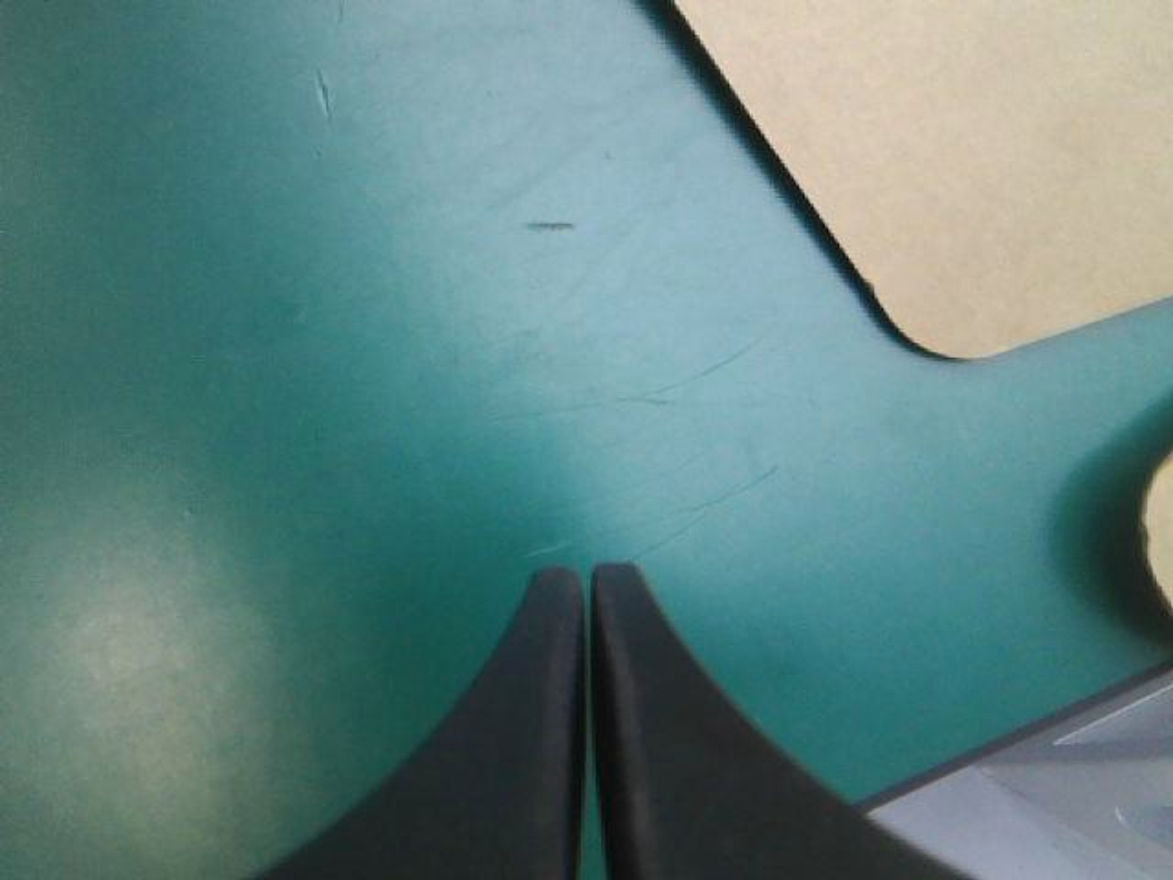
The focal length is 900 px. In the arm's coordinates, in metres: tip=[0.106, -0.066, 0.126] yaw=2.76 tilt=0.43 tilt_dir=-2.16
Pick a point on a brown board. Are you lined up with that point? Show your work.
Brown board: pixel (979, 147)
Spot straight below the gripper: (559, 573)
Error right in the picture ≈ 0.089 m
Error up in the picture ≈ 0.084 m
Picture right, in the arm's axes = (cos(yaw), sin(yaw)) = (cos(2.76), sin(2.76)) = (-0.928, 0.372)
Picture up, in the arm's axes = (-sin(yaw), cos(yaw)) = (-0.372, -0.928)
Move = error right * picture right + error up * picture up = 0.089 * (-0.928, 0.372) + 0.084 * (-0.372, -0.928) = (-0.114, -0.045) m
Target = tip + move = (0.106, -0.066) + (-0.114, -0.045) = (-0.008, -0.111) m
Distance to move = sqrt((-0.114)^2 + (-0.045)^2) = 0.123 m
Lined up (within 0.02 m)? 0.123 >= 0.02, so no
